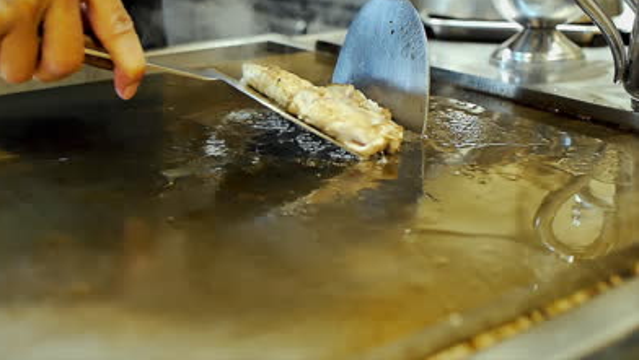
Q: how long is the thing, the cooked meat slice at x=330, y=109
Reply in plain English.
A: It comes to about 4.1 in.
